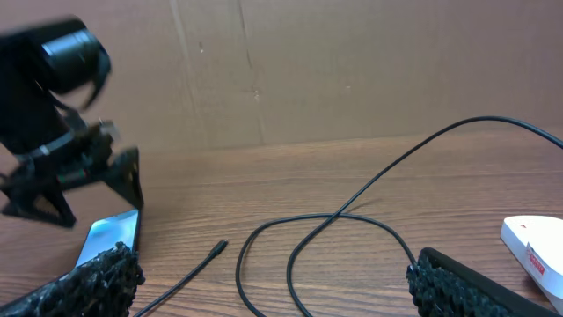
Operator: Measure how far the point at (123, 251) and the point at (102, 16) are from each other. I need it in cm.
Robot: 68.7
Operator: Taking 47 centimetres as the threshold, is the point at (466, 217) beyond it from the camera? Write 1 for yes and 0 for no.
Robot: 0
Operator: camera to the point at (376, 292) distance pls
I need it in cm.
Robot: 27.9
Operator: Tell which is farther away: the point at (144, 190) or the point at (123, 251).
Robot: point at (144, 190)
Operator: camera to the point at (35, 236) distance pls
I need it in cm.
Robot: 46.0
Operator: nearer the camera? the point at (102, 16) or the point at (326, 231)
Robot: point at (326, 231)
